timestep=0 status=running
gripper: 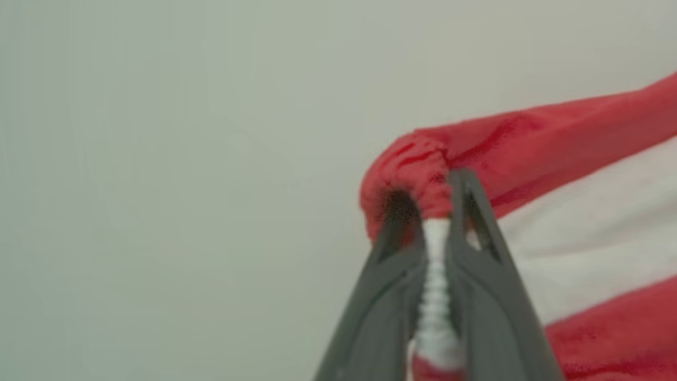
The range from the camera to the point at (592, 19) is 13.9 in.
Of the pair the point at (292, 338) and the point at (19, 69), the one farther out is the point at (292, 338).
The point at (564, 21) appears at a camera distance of 13.7 in.
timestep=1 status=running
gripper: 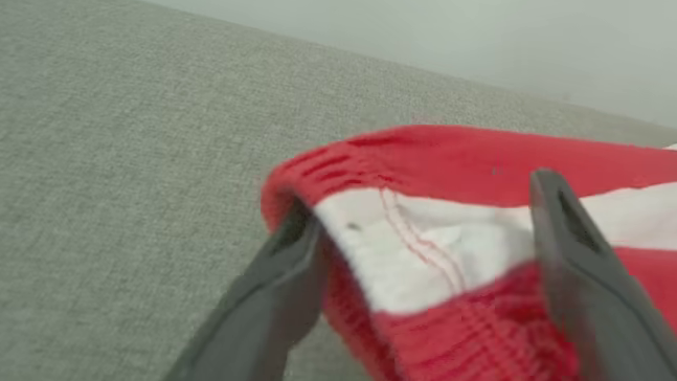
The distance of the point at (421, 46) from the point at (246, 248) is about 12.2 in.
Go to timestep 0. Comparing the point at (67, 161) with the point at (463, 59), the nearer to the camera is the point at (67, 161).
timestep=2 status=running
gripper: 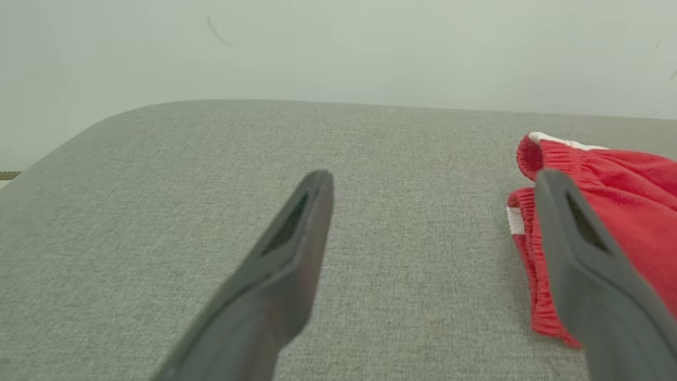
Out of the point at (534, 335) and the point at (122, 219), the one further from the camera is the point at (122, 219).
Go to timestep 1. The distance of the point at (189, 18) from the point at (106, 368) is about 7.6 in.
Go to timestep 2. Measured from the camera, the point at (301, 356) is 8.8 in away.
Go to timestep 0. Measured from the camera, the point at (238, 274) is 11.0 in away.
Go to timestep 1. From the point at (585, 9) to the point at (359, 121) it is 11.1 in.
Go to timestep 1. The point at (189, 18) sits 10.4 in from the camera.
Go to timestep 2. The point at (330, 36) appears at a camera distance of 22.8 in.
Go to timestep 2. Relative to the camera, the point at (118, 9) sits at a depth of 23.9 in.
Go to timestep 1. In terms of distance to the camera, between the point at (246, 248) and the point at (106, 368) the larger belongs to the point at (246, 248).
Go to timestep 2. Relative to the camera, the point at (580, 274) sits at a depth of 3.0 in.
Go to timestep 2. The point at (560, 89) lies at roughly 22.3 in from the camera.
